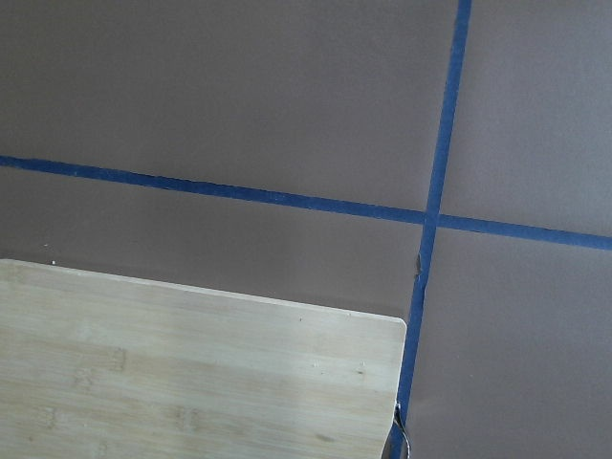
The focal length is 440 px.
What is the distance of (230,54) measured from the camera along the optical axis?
1.159 ft

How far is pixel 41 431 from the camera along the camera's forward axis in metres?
0.353

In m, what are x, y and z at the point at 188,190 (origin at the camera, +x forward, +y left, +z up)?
(0.357, 0.095, 0.030)

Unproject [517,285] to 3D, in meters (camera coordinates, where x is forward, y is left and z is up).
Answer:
(0.348, -0.166, -0.045)

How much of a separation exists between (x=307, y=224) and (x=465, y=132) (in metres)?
0.143

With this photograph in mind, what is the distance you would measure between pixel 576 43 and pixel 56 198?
431 mm

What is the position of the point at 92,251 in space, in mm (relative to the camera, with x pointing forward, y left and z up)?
(361, 175, -19)

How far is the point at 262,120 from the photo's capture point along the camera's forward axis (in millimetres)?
353

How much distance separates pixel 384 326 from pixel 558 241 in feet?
0.500

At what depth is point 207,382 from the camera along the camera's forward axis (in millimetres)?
346

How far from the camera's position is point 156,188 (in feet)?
1.174

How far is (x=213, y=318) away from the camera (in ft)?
1.135

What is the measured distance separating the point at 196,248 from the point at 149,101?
0.124 metres

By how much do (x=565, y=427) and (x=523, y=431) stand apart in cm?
3.3

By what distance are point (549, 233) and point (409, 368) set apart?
0.153 m

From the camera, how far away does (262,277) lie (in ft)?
1.168

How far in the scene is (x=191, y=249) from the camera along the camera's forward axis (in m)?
0.357

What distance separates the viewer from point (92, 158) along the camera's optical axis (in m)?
0.359
